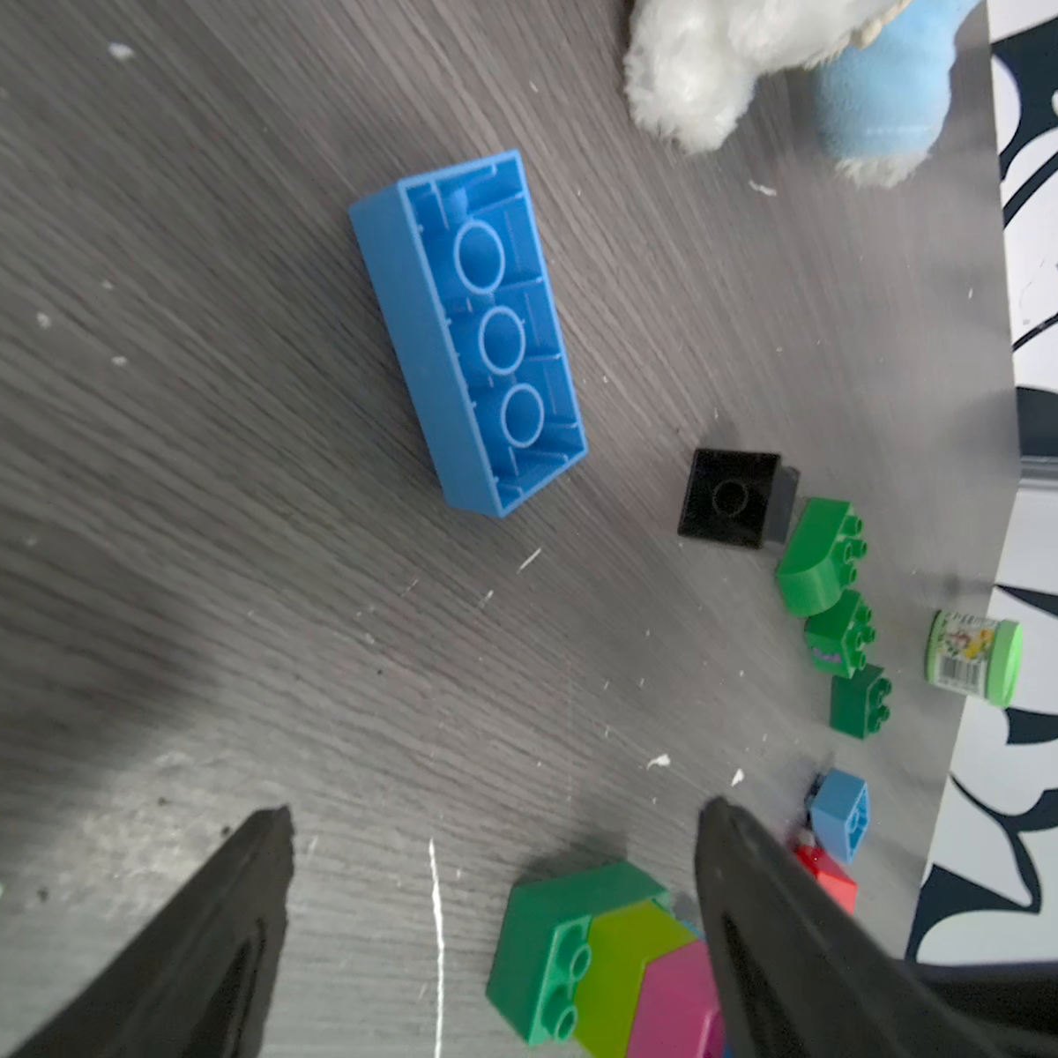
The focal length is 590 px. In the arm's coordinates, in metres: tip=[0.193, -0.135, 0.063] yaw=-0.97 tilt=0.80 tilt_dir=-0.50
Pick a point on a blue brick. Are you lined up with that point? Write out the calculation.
Blue brick: pixel (446, 233)
Going straight down, the gripper lands at: (333, 726)
Offset right in the image ≈ 0.017 m
Offset up in the image ≈ 0.097 m
Image right, in the arm's axes = (cos(yaw), sin(yaw)) = (cos(-0.97), sin(-0.97)) = (0.565, -0.825)
Image up, in the arm's axes = (-sin(yaw), cos(yaw)) = (0.825, 0.565)
Move = offset right × image right + offset up × image up = 0.017 × (0.565, -0.825) + 0.097 × (0.825, 0.565) = (0.090, 0.041) m
Goal = tip + move = (0.193, -0.135) + (0.090, 0.041) = (0.283, -0.094) m
Distance to move = √(0.090² + 0.041²) = 0.099 m
Lined up (within 0.02 m)? 0.099 ≥ 0.02, so no
